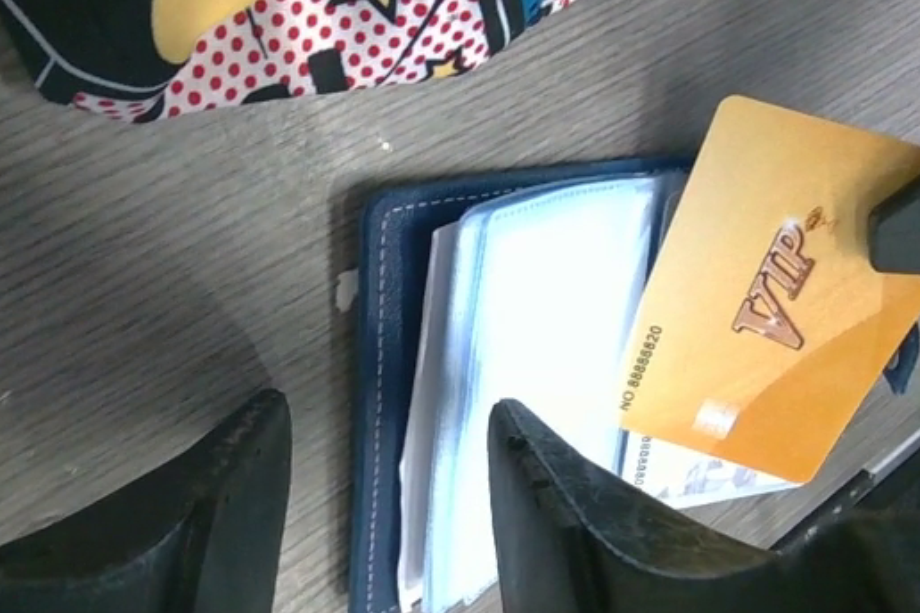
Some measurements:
Looking at the gold card, how wide is it?
=> about 2.1 inches
Work out how far the gold card is from the camera's viewpoint.
=> about 6.7 inches
